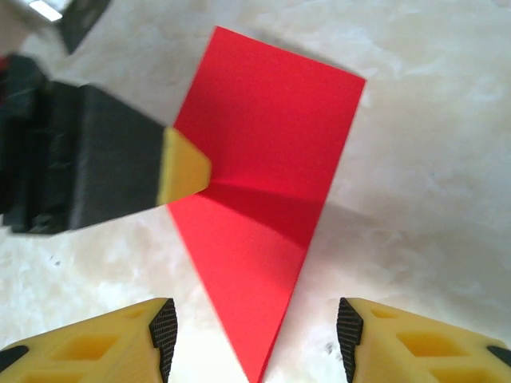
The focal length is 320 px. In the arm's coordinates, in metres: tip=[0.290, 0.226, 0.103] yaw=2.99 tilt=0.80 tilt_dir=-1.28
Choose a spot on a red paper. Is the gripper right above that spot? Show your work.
Red paper: at (267, 111)
Spot straight below the gripper: (322, 296)
Gap right in the image ≈ -0.028 m
Gap up in the image ≈ 0.116 m
Image right, in the arm's axes = (cos(yaw), sin(yaw)) = (cos(2.99), sin(2.99)) = (-0.989, 0.151)
Image up, in the arm's axes = (-sin(yaw), cos(yaw)) = (-0.151, -0.989)
Move = gap right × image right + gap up × image up = -0.028 × (-0.989, 0.151) + 0.116 × (-0.151, -0.989) = (0.010, -0.119) m
Target = tip + move = (0.290, 0.226) + (0.010, -0.119) = (0.300, 0.107) m
Distance to move = √(0.010² + (-0.119)²) = 0.119 m
Lined up (within 0.02 m)? 0.119 ≥ 0.02, so no
